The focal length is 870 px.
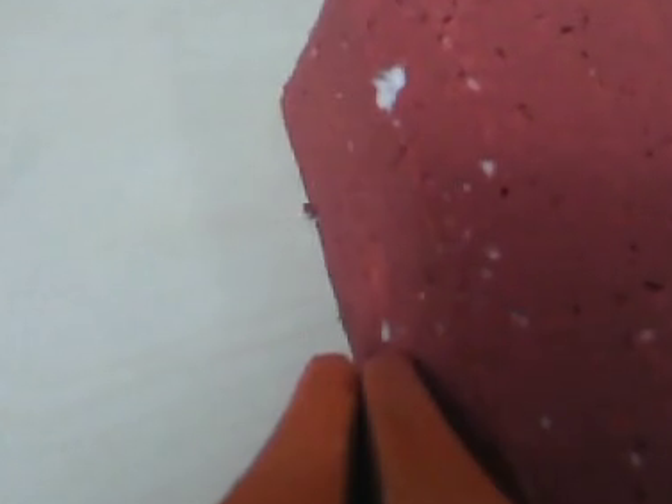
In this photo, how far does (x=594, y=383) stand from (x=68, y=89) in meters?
0.10

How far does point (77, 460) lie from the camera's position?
5.32 inches

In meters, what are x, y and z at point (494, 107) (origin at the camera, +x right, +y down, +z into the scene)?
(0.021, -0.019, 0.112)

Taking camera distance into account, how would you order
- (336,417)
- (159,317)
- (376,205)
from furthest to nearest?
(159,317)
(376,205)
(336,417)

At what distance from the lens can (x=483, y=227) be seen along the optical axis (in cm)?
10.9

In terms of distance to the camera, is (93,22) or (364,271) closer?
(364,271)

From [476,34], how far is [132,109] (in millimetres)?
64

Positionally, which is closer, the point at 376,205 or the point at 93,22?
the point at 376,205

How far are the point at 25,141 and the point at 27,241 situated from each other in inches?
0.67

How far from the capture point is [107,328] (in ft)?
0.46

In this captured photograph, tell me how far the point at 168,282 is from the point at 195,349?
0.01m

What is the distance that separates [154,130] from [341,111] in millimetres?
40

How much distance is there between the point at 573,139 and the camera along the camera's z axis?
4.40 inches

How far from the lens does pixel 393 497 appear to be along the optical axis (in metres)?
0.08

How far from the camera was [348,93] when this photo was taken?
4.84 inches

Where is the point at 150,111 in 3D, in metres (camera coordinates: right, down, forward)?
(-0.032, -0.024, 0.151)

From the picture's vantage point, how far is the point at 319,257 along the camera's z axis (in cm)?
15.1

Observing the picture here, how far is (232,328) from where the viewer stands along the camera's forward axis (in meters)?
0.14

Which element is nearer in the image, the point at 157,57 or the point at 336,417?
the point at 336,417

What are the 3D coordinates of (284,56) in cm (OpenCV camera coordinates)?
(-0.9, -3.6, 15.9)

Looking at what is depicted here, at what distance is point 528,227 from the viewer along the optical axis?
0.356 ft

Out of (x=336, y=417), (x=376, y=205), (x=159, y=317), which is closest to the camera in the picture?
(x=336, y=417)
